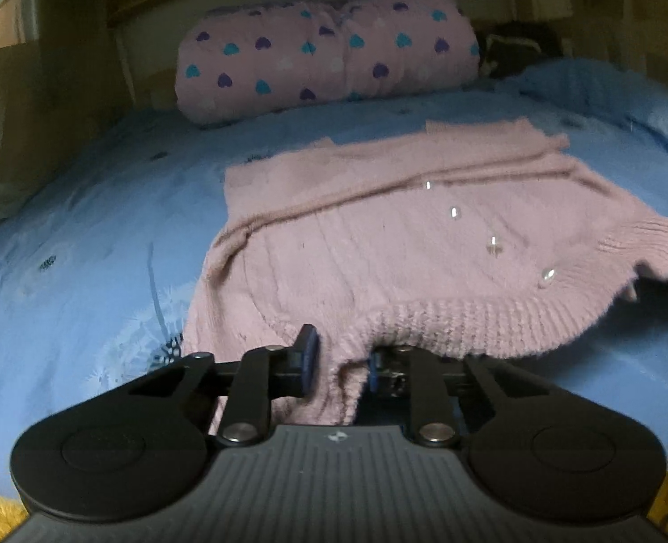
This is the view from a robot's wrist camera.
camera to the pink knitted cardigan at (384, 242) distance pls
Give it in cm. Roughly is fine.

25 cm

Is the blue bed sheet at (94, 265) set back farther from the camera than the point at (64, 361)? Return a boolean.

True

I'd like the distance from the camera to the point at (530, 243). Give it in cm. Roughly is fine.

22 cm

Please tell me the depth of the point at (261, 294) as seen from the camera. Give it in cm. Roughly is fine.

22 cm

